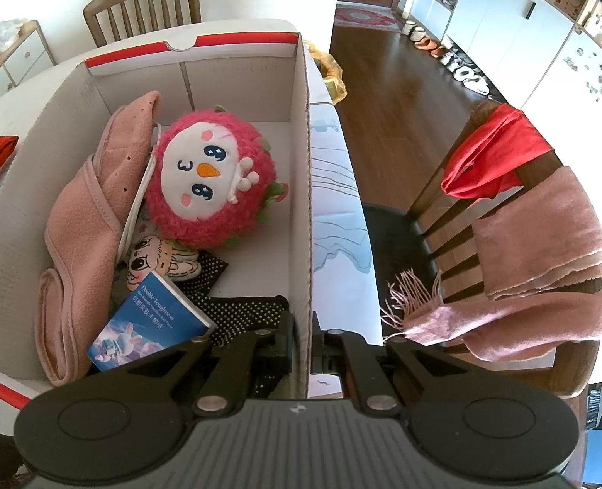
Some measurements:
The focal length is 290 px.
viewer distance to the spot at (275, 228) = 0.223 meters
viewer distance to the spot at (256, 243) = 0.217 meters
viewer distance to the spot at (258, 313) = 0.170 meters
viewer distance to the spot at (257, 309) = 0.171 meters
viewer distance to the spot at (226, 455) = 0.038 meters
